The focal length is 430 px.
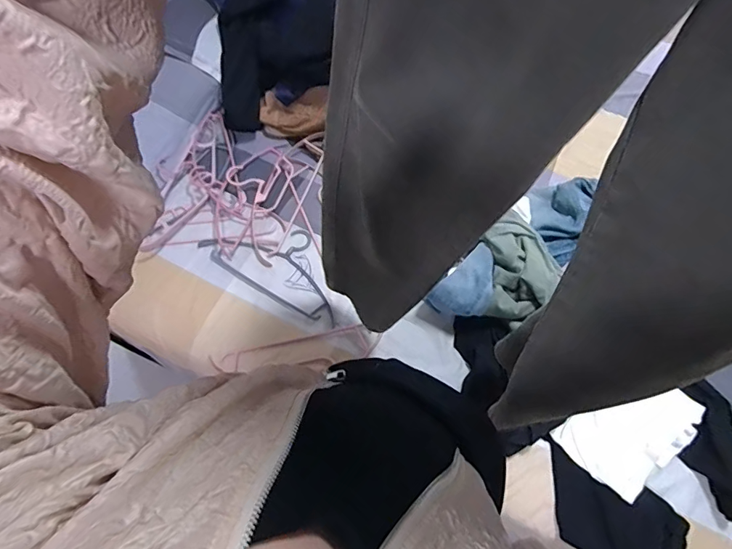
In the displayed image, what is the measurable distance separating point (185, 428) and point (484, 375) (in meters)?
0.806

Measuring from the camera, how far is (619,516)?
2.749 ft

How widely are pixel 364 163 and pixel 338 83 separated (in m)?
0.098

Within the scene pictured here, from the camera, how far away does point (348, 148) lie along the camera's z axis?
0.560 m

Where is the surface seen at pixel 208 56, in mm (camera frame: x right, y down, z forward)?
(-451, -626, 1240)

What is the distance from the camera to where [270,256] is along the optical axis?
1101 mm

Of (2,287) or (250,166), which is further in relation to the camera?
(250,166)

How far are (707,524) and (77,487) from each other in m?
1.142

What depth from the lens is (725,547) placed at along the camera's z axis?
0.848 meters

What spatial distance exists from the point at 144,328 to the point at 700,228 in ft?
3.507

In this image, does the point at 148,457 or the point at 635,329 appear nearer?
the point at 148,457

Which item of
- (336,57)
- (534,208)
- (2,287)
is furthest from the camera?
(534,208)

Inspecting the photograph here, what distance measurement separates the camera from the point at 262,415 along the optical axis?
0.270 m

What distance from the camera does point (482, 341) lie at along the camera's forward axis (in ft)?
3.142

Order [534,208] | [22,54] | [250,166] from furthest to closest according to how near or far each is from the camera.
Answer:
[250,166] → [534,208] → [22,54]

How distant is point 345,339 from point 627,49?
813 mm

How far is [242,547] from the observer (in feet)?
0.640

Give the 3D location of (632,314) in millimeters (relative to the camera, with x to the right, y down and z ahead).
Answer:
(238, 36, 386)

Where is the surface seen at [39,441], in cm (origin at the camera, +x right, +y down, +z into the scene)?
(-13.3, 6.8, 17.7)

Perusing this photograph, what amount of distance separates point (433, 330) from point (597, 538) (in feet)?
1.685

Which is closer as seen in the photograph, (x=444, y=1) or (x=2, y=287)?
(x=2, y=287)

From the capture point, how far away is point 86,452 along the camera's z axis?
0.186 metres

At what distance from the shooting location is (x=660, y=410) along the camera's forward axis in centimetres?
91.7
